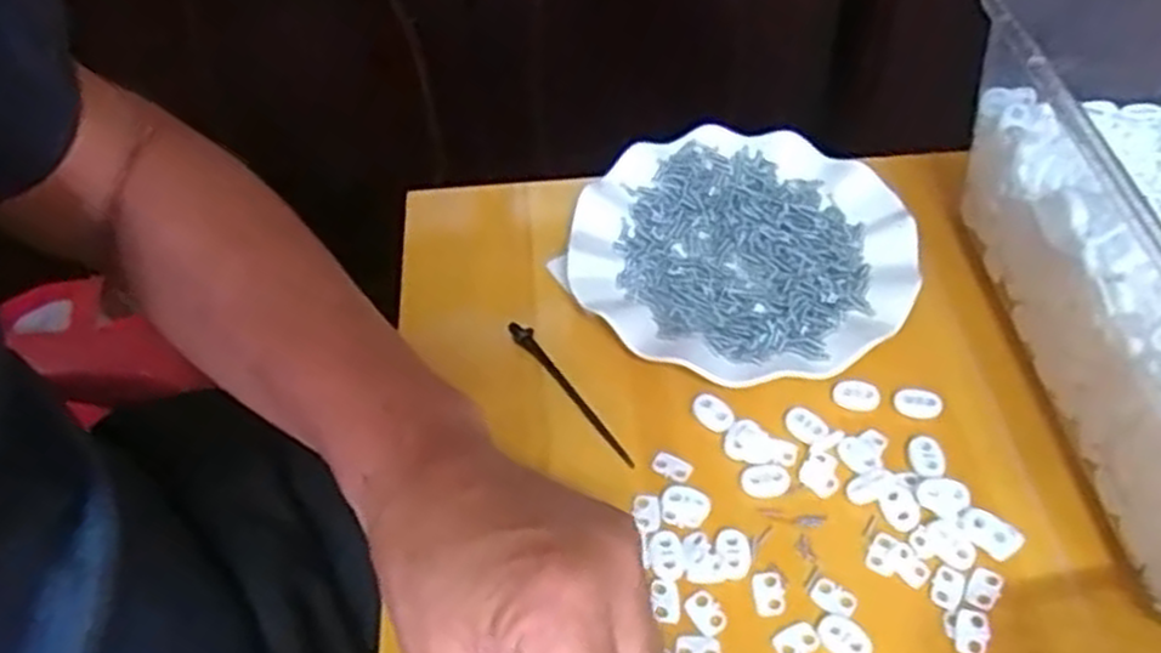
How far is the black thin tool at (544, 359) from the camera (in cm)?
45.6
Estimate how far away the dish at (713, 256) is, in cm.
49.9
